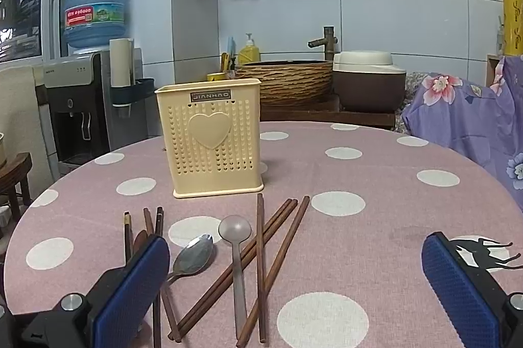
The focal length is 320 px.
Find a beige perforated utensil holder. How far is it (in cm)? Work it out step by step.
Position in the image: (210, 122)
Edges: (165, 142), (259, 134)
Size in the image = √((259 − 165)² + (142 − 134)²) = 94 px
Actual size ≈ 13.0 cm
Distance = focal length × actual size ÷ size in the image = 320 × 13.0 ÷ 94 = 44.3 cm
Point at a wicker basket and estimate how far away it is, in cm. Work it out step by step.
Position in the image: (287, 82)
Edges: (284, 61), (284, 105)
Size in the image = 105 − 61 = 44 px
Actual size ≈ 14.9 cm
Distance = focal length × actual size ÷ size in the image = 320 × 14.9 ÷ 44 = 108.4 cm
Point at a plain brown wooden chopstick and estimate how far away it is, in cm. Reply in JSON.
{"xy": [304, 207], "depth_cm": 38.9}
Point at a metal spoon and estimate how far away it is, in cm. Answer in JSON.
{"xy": [236, 227], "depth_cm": 32.8}
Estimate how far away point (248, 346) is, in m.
0.194
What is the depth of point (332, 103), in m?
1.089
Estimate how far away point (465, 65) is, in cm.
125.4
